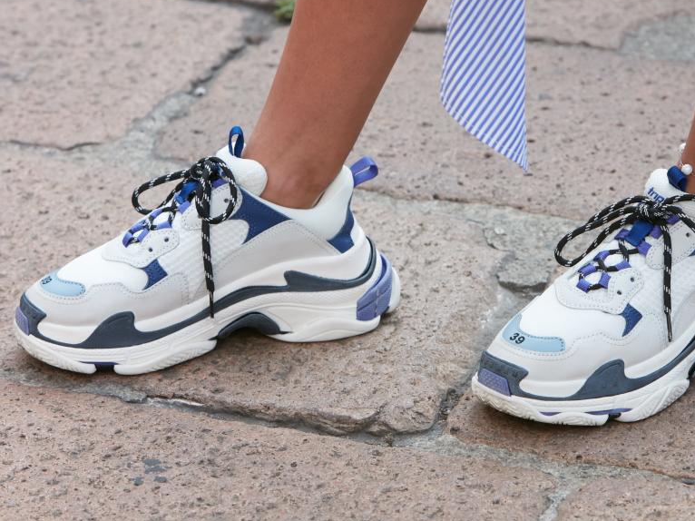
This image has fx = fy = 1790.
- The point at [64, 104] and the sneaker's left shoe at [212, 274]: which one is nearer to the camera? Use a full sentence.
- Between the point at [64, 104] and the sneaker's left shoe at [212, 274], the lens is nearest to the sneaker's left shoe at [212, 274].
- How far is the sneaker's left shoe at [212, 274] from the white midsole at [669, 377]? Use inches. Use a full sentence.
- Between the sneaker's left shoe at [212, 274] and the white midsole at [669, 377], the distance is 15.0 in.
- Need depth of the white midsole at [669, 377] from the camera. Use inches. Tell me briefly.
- The white midsole at [669, 377] sits 56.9 in from the camera.
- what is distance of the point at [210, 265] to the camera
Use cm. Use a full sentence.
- From the viewpoint of this photo, the point at [210, 265] is 147.3 cm away.
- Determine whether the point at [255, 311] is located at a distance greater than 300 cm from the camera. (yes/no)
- No.
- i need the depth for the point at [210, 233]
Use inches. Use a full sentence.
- The point at [210, 233] appears at a camera distance of 57.8 in.
